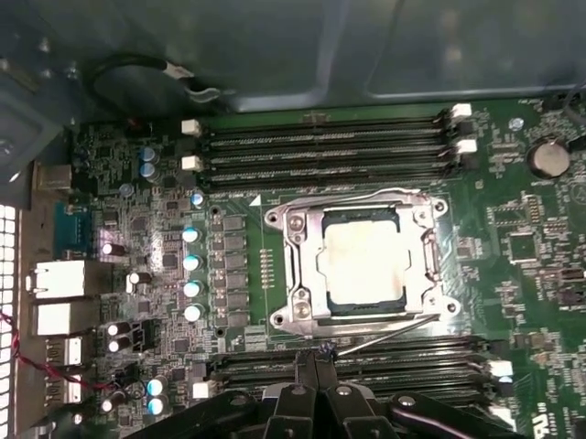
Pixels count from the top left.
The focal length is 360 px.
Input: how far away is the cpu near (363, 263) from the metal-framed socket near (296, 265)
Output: 0.036 metres
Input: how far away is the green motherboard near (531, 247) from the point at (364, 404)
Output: 0.159 metres
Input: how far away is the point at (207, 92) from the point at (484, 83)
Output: 0.153 metres
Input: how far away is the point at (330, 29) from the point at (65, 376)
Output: 0.200 metres
